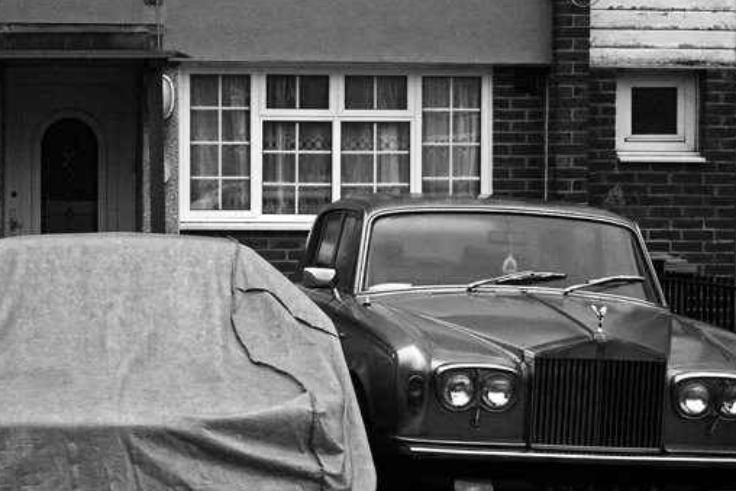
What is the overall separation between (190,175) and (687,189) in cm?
403

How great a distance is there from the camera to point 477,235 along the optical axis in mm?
8919

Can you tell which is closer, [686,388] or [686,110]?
[686,388]

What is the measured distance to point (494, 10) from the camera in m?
13.3

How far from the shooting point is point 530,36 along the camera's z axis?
43.7 ft

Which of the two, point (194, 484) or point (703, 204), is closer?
point (194, 484)

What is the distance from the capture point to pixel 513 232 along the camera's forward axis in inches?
353

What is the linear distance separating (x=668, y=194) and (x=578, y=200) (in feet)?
2.53

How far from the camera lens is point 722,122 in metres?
13.5

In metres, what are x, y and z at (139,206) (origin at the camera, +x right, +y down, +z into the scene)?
(-1.84, -0.32, 13.21)

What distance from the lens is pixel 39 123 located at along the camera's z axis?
13.9 m

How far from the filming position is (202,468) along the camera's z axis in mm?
6462

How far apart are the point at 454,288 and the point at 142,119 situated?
5403 millimetres

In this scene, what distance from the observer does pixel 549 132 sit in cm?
1341

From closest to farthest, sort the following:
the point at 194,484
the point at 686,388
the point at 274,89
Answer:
the point at 194,484
the point at 686,388
the point at 274,89

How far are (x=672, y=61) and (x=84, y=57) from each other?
474 centimetres

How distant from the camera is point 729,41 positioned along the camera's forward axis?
1346cm

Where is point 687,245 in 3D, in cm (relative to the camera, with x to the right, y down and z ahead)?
(260, 0, 1353)

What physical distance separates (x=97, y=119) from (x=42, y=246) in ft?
21.0

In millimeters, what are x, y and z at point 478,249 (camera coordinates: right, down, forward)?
(595, 23, 8866)

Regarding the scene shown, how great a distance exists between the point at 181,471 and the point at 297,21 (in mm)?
7169

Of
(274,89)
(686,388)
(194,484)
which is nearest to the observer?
(194,484)

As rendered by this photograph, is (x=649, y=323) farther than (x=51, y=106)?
No
